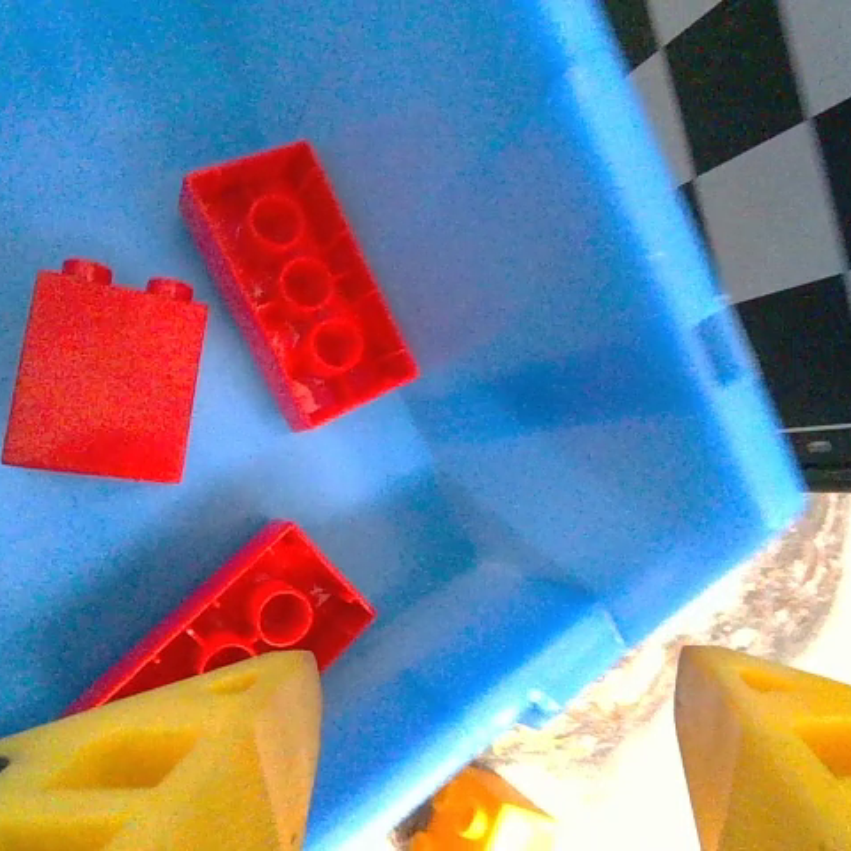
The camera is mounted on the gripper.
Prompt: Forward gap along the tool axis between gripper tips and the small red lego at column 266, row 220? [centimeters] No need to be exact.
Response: 10 centimeters

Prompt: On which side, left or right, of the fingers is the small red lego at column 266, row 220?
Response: Left

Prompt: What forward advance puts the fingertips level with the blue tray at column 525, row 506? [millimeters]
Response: 78 millimeters

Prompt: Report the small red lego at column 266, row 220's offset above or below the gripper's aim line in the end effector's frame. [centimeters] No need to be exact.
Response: 4 centimeters up

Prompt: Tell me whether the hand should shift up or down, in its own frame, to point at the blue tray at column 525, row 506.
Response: Down

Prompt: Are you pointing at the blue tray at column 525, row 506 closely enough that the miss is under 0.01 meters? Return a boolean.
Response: False

